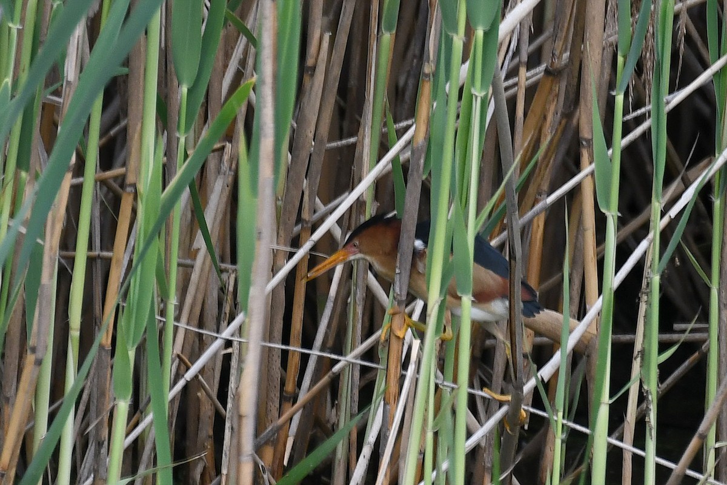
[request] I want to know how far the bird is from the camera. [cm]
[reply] 97.9
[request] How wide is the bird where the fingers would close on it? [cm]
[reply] 8.6
